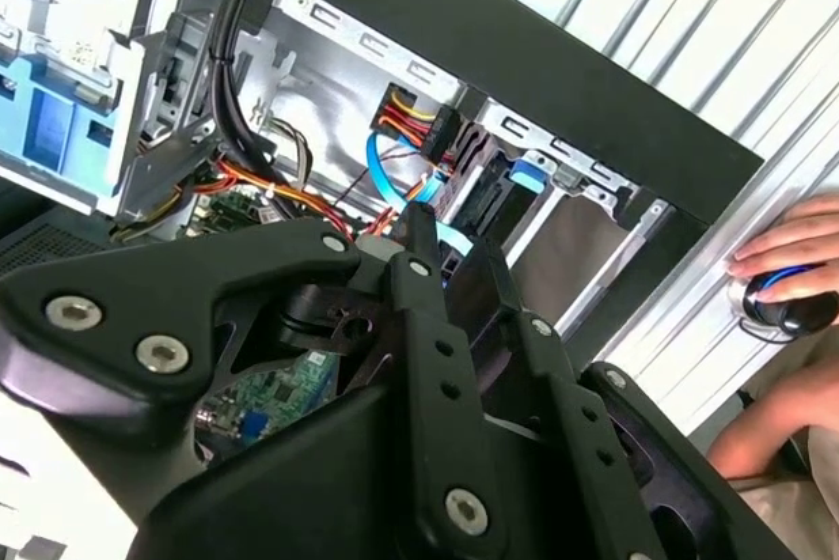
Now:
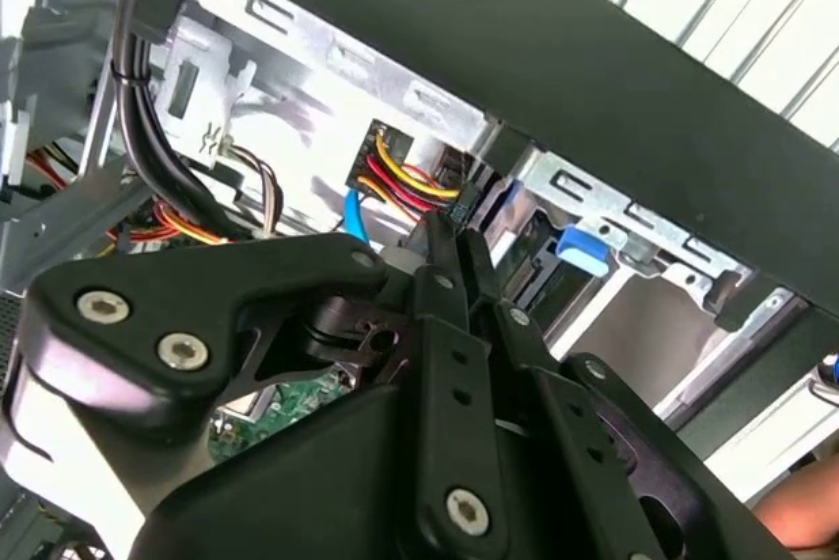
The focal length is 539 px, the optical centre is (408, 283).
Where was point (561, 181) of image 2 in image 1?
[508, 124]
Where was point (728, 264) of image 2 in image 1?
[622, 181]
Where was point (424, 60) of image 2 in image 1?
[420, 45]
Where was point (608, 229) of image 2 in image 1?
[543, 160]
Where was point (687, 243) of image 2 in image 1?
[593, 167]
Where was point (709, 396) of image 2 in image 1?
[618, 279]
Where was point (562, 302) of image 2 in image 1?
[516, 216]
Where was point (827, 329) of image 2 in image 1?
[689, 225]
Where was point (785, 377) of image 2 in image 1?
[667, 263]
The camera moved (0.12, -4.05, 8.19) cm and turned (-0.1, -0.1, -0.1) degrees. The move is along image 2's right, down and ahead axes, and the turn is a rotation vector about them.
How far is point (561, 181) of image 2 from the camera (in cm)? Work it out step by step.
Match in image 1: (508, 124)
Lens distortion: small
Corrected for the turn = (508, 124) rotated by (0.1, 0.1, 0.1) degrees = (509, 123)
Shift in y = 123 - 181 = -58 px
Pixels from centre = 123 - 283 = -160 px
Depth = (focal length × move down - pixels from centre × move ahead) / shift = (539 × (-4.05) - (-160) × 8.19) / (-58) = (-2182.95 - (-1310.4)) / (-58) = -872.55 / (-58) = 15.0 cm
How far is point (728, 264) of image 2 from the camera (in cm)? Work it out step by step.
Match in image 1: (622, 181)
Lens distortion: small
Corrected for the turn = (622, 181) rotated by (0.1, 0.1, 0.1) degrees = (623, 180)
Shift in x = 623 - 728 = -105 px
Pixels from centre = 623 - 408 = 215 px
Depth = (focal length × move right - pixels from centre × move ahead) / shift = (539 × 0.12 - 215 × 8.19) / (-105) = (64.68 - 1760.85) / (-105) = -1696.17 / (-105) = 16.2 cm
